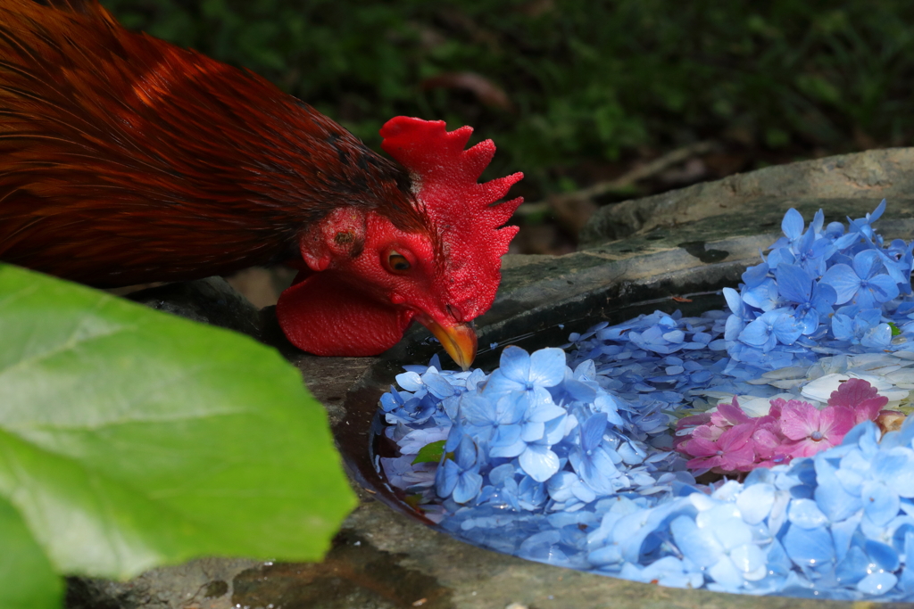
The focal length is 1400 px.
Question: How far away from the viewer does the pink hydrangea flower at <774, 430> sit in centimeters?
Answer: 57.8cm

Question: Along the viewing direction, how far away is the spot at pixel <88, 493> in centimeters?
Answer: 36.8cm

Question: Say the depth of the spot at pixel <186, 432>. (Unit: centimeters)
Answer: 37.6cm

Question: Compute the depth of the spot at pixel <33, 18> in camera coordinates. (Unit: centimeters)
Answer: 64.5cm

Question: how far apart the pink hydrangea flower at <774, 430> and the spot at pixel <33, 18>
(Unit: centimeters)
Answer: 38.0cm

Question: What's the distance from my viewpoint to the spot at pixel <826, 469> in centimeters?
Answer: 51.8cm

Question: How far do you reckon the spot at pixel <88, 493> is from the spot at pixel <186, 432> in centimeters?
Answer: 3.0cm

